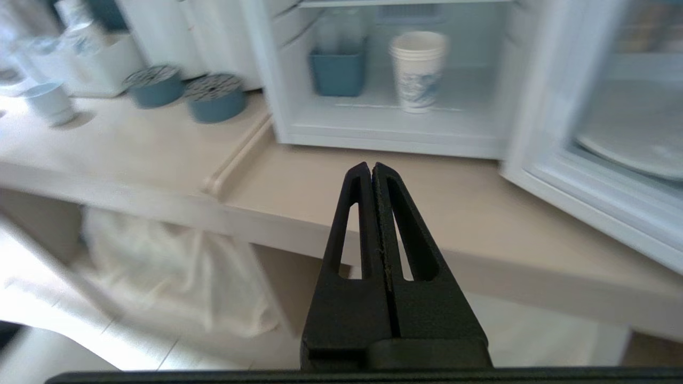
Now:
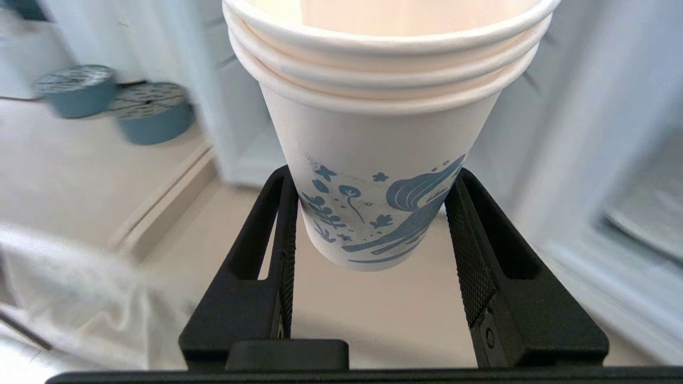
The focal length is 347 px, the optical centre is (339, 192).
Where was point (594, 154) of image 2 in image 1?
[556, 87]
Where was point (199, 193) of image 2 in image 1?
[261, 154]
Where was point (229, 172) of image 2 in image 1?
[284, 135]
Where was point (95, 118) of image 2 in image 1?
[168, 106]
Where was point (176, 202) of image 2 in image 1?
[245, 160]
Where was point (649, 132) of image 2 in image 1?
[591, 66]
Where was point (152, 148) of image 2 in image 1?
[218, 125]
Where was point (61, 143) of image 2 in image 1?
[146, 126]
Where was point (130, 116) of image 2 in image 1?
[201, 100]
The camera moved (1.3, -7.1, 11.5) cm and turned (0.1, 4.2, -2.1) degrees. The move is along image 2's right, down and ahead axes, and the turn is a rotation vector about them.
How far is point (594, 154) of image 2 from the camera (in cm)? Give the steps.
Same point in image 1: (556, 87)
Lens distortion: small
Corrected for the turn = (556, 87) rotated by (-0.1, -4.2, 2.1) degrees = (525, 99)
Parallax in x = 525 - 594 = -69 px
Pixels from centre = 525 - 339 = 186 px
Depth = (focal length × move right - pixels from centre × move ahead) / parallax = (347 × 1.3 - 186 × 11.5) / (-69) = (451.1 - 2139) / (-69) = -1687.9 / (-69) = 24.5 cm
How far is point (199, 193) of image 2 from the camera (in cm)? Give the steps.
Same point in image 1: (261, 154)
Lens distortion: small
Corrected for the turn = (261, 154) rotated by (-0.1, -4.2, 2.1) degrees = (235, 151)
Parallax in y = 151 - 193 = -42 px
Pixels from centre = 151 - 192 = -41 px
Depth = (focal length × move down - pixels from centre × move ahead) / parallax = (347 × (-7.1) - (-41) × 11.5) / (-42) = (-2463.7 - (-471.5)) / (-42) = -1992.2 / (-42) = 47.4 cm
